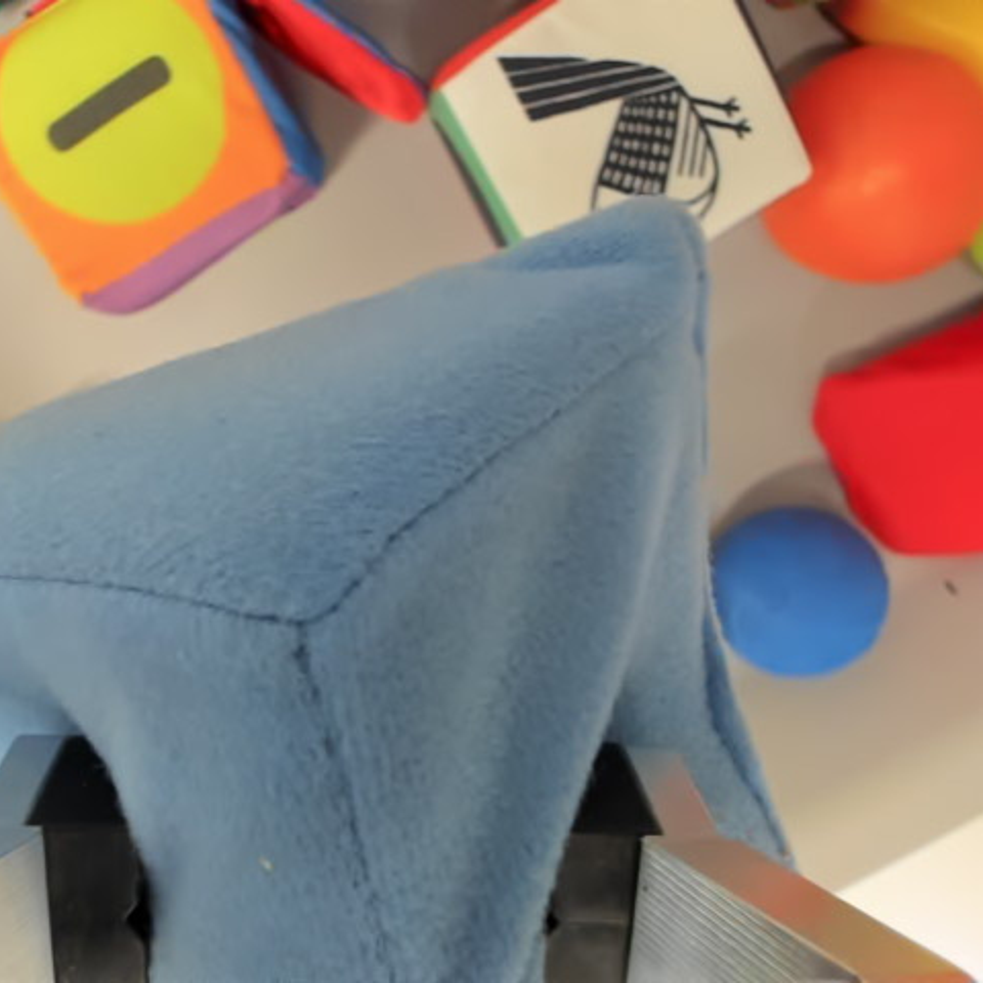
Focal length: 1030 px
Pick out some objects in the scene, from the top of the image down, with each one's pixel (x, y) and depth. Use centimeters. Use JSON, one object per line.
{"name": "white fabric bird cube", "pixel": [566, 111], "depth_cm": 28.7}
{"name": "blue ball", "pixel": [799, 590], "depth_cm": 35.8}

